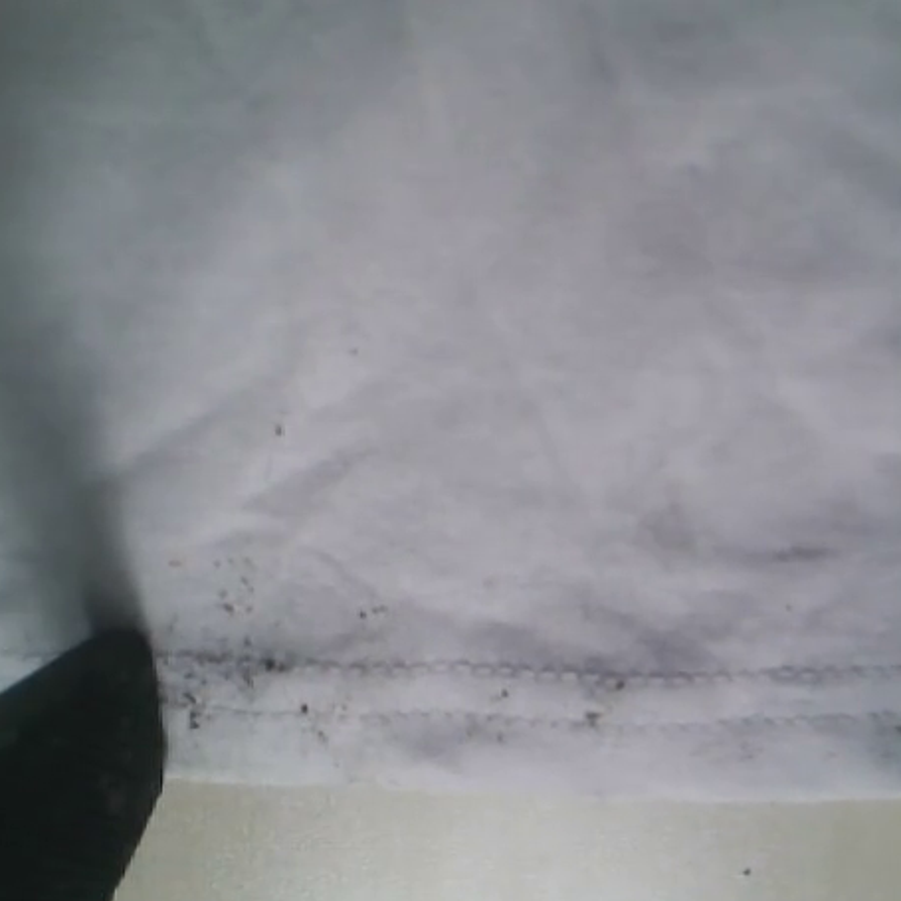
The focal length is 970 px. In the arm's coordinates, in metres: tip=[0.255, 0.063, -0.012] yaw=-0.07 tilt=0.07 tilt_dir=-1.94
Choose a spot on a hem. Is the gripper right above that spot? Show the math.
Hem: pixel (565, 684)
Where the gripper would land: (555, 710)
Offset right in the picture ≈ 0.001 m
Offset up in the picture ≈ 0.005 m
Picture right, in the arm's axes = (cos(yaw), sin(yaw)) = (cos(-0.07), sin(-0.07)) = (0.998, -0.070)
Picture up, in the arm's axes = (-sin(yaw), cos(yaw)) = (0.070, 0.998)
Move = offset right × picture right + offset up × picture up = 0.001 × (0.998, -0.070) + 0.005 × (0.070, 0.998) = (0.001, 0.005) m
Goal = tip + move = (0.255, 0.063) + (0.001, 0.005) = (0.256, 0.068) m
Distance to move = √(0.001² + 0.005²) = 0.005 m
Lined up (within 0.02 m)? 0.005 < 0.02, so yes
